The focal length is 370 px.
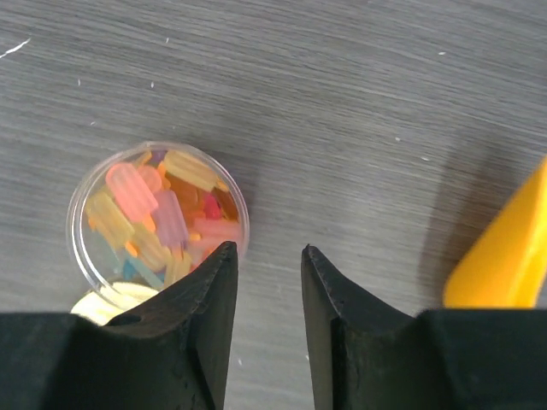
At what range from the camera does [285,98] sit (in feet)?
0.735

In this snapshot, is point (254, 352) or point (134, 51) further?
point (254, 352)

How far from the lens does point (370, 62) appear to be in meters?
0.223

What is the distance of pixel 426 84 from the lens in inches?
8.89

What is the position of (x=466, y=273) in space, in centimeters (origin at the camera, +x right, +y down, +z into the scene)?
(11.6, 4.2, 22.1)

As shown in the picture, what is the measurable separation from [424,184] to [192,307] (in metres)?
0.191

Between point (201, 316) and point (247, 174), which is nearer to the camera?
point (201, 316)

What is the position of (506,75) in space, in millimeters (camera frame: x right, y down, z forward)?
(144, -80, 227)

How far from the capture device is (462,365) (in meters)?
0.031

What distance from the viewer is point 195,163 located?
0.183 m

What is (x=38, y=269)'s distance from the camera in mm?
230

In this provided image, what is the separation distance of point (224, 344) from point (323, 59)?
0.178 meters

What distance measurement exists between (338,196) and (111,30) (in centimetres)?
16.7

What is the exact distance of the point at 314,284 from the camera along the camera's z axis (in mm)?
103

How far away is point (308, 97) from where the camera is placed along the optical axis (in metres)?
0.224

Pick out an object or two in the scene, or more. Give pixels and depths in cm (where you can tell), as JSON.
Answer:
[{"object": "orange scoop", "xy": [516, 243], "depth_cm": 19.0}, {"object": "small clear jar", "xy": [157, 218]}]

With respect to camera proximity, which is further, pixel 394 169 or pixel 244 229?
pixel 394 169

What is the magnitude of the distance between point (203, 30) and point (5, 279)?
0.197 m
